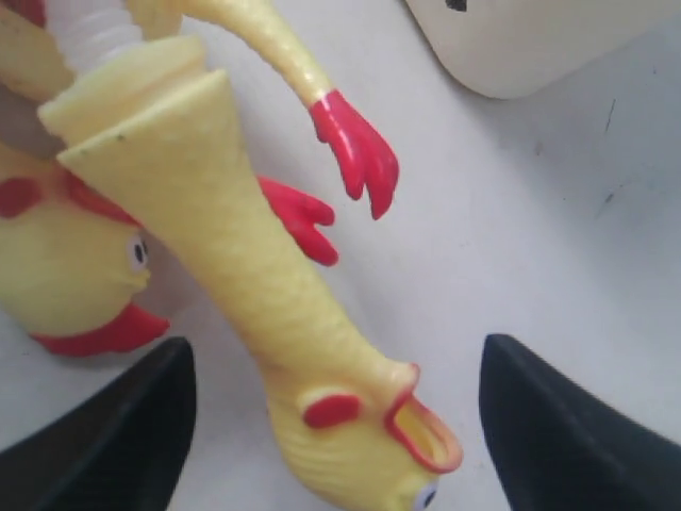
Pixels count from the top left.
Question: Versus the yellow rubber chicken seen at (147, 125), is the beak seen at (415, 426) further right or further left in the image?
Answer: Right

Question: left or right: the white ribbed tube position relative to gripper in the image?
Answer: Left

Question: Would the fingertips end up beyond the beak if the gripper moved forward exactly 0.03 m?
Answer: Yes

